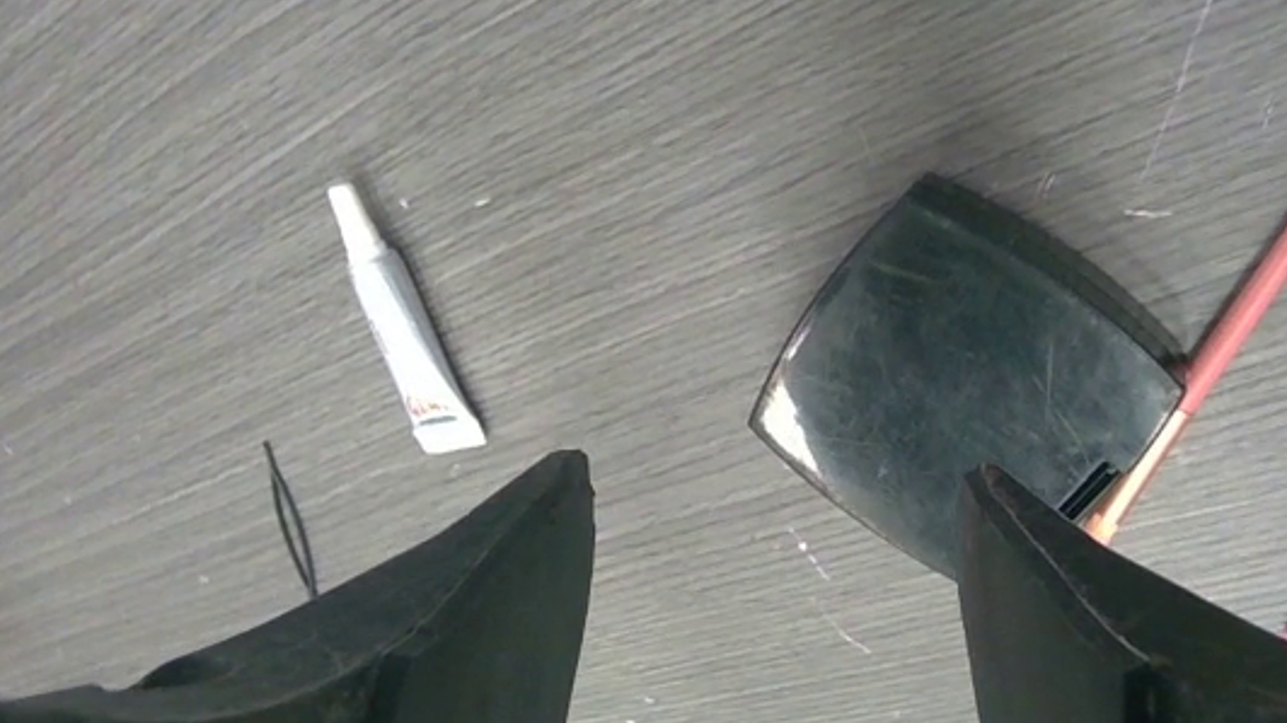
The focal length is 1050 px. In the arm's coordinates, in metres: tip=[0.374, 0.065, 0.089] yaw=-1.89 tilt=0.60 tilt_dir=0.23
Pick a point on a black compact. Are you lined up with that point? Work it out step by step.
Black compact: at (978, 356)
Where the gripper would land if lowered straight down: (873, 348)
Gap right in the image ≈ 0.020 m
Gap up in the image ≈ 0.000 m
Image right, in the arm's axes = (cos(yaw), sin(yaw)) = (cos(-1.89), sin(-1.89)) = (-0.314, -0.949)
Image up, in the arm's axes = (-sin(yaw), cos(yaw)) = (0.949, -0.314)
Move = gap right · image right + gap up · image up = 0.020 · (-0.314, -0.949) + 0.000 · (0.949, -0.314) = (-0.006, -0.019) m
Target = tip + move = (0.374, 0.065) + (-0.006, -0.019) = (0.368, 0.046) m
Length of the move = √((-0.006)² + (-0.019)²) = 0.01992 m
Lined up (within 0.02 m)? 0.01992 < 0.02, so yes
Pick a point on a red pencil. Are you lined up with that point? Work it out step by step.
Red pencil: at (1254, 296)
Where the gripper would land if lowered straight down: (873, 348)
Gap right in the image ≈ 0.066 m
Gap up in the image ≈ 0.012 m
Image right, in the arm's axes = (cos(yaw), sin(yaw)) = (cos(-1.89), sin(-1.89)) = (-0.314, -0.949)
Image up, in the arm's axes = (-sin(yaw), cos(yaw)) = (0.949, -0.314)
Move = gap right · image right + gap up · image up = 0.066 · (-0.314, -0.949) + 0.012 · (0.949, -0.314) = (-0.009, -0.066) m
Target = tip + move = (0.374, 0.065) + (-0.009, -0.066) = (0.365, -0.001) m
Length of the move = √((-0.009)² + (-0.066)²) = 0.067 m
Lined up (within 0.02 m)? 0.067 ≥ 0.02, so no
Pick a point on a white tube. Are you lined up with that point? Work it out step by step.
White tube: at (414, 356)
Where the gripper would land if lowered straight down: (873, 348)
Gap right in the image ≈ -0.118 m
Gap up in the image ≈ -0.022 m
Image right, in the arm's axes = (cos(yaw), sin(yaw)) = (cos(-1.89), sin(-1.89)) = (-0.314, -0.949)
Image up, in the arm's axes = (-sin(yaw), cos(yaw)) = (0.949, -0.314)
Move = gap right · image right + gap up · image up = -0.118 · (-0.314, -0.949) + (-0.022) · (0.949, -0.314) = (0.016, 0.119) m
Target = tip + move = (0.374, 0.065) + (0.016, 0.119) = (0.390, 0.184) m
Length of the move = √(0.016² + 0.119²) = 0.120 m
Lined up (within 0.02 m)? 0.120 ≥ 0.02, so no
